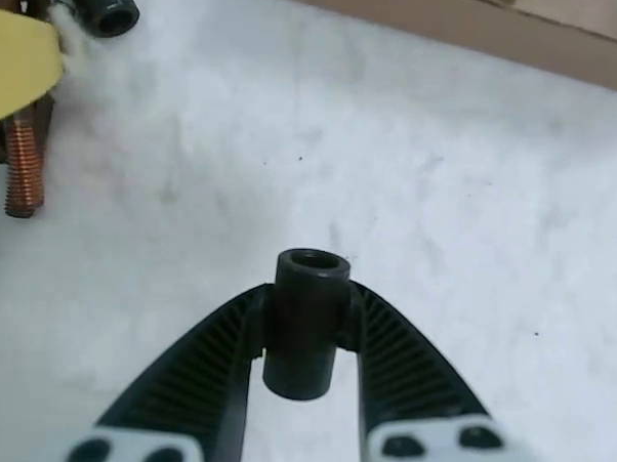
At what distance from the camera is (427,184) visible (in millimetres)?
172

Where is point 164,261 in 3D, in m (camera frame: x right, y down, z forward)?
(-0.053, 0.011, 0.170)

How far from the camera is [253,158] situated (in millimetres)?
171

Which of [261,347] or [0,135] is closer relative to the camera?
[261,347]

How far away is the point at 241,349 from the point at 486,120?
12.5 centimetres

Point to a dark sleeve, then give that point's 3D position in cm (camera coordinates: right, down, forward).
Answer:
(303,359), at (-0.1, 3.3, 12.0)

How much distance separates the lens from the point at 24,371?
0.169 m

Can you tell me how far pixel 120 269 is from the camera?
170 mm

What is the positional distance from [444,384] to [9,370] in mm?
157

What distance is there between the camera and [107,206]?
16.9cm

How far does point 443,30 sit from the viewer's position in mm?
164

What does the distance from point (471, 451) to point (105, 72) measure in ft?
0.546

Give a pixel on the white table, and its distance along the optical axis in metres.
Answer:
(472, 194), 0.172 metres

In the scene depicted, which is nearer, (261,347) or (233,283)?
(261,347)

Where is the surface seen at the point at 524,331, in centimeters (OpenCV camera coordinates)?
(8.1, 3.8, 17.3)

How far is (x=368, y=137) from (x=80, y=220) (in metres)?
0.109

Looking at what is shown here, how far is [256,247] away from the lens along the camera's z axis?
171mm

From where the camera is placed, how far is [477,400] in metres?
0.087
